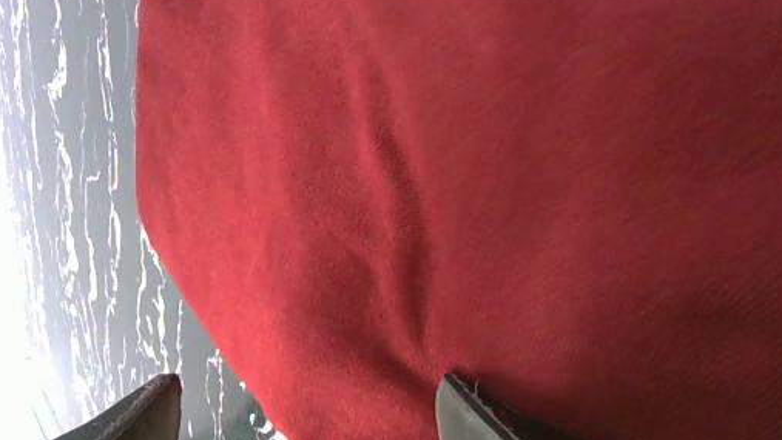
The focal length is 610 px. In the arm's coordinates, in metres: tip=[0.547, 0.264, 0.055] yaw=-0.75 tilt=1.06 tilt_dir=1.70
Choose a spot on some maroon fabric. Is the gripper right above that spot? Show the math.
Maroon fabric: pixel (498, 156)
Spot straight below the gripper: (362, 368)
Error right in the picture ≈ 0.039 m
Error up in the picture ≈ 0.055 m
Picture right, in the arm's axes = (cos(yaw), sin(yaw)) = (cos(-0.75), sin(-0.75)) = (0.732, -0.682)
Picture up, in the arm's axes = (-sin(yaw), cos(yaw)) = (0.682, 0.732)
Move = error right × picture right + error up × picture up = 0.039 × (0.732, -0.682) + 0.055 × (0.682, 0.732) = (0.066, 0.014) m
Goal = tip + move = (0.547, 0.264) + (0.066, 0.014) = (0.613, 0.278) m
Length of the move = √(0.066² + 0.014²) = 0.067 m
Lined up (within 0.02 m)? 0.067 ≥ 0.02, so no
